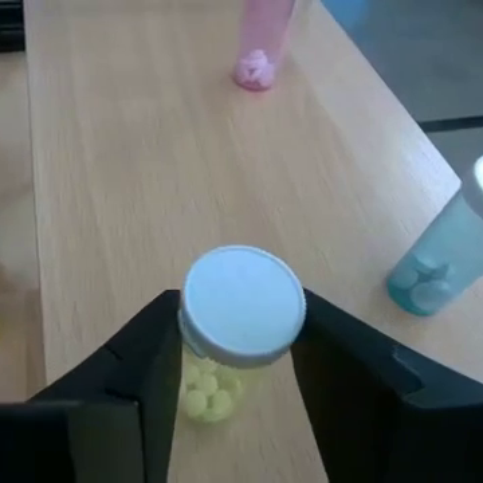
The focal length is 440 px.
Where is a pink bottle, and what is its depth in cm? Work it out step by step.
Pixel: (260, 42)
Opposite edges: (241, 38), (282, 47)
Apparent size = sqrt((282 - 241)^2 + (47 - 38)^2) = 42 px
Actual size: about 2.1 cm
Depth = focal length * actual size / apparent size = 440 * 2.1 / 42 = 22.0 cm
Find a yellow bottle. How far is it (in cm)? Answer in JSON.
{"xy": [227, 337], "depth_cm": 8.5}
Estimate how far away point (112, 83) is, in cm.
22.7
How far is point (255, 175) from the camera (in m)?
0.20
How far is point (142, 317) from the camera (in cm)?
8.9
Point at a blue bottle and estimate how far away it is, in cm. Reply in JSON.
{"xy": [468, 234], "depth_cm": 13.1}
